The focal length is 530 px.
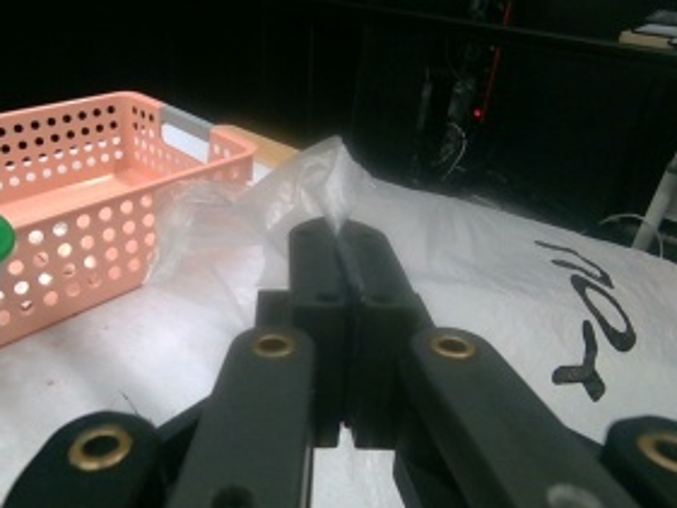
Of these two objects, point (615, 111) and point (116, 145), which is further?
point (615, 111)

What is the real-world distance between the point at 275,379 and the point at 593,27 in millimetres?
1903

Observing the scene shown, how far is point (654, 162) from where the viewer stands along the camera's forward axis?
1536 millimetres

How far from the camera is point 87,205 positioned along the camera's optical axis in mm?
309

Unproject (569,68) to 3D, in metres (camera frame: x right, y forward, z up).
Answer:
(0.712, 1.680, 0.576)

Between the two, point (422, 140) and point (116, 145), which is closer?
point (116, 145)

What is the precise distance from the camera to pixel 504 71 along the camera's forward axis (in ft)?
6.168

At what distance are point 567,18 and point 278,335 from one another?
1.934 metres

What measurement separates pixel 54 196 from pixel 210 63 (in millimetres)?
937

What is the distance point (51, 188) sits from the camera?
47.5cm

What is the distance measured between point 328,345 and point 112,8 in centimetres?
120.6

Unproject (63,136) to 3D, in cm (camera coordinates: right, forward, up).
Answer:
(-25.6, 46.5, 11.0)

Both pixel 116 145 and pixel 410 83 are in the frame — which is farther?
pixel 410 83

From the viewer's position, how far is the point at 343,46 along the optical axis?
161.3cm

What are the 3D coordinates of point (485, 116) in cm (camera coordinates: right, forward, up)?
(53.1, 195.8, 50.2)

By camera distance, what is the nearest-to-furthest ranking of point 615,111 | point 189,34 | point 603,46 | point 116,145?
point 116,145 < point 603,46 < point 189,34 < point 615,111

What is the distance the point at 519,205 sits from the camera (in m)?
1.965

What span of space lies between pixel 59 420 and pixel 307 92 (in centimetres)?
144.6

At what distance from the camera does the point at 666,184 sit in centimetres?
145.7

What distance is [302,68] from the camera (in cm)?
153.6

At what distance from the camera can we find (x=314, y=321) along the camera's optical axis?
0.079m

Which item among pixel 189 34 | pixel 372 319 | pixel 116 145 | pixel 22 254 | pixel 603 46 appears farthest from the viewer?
pixel 189 34

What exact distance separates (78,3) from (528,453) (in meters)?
1.200
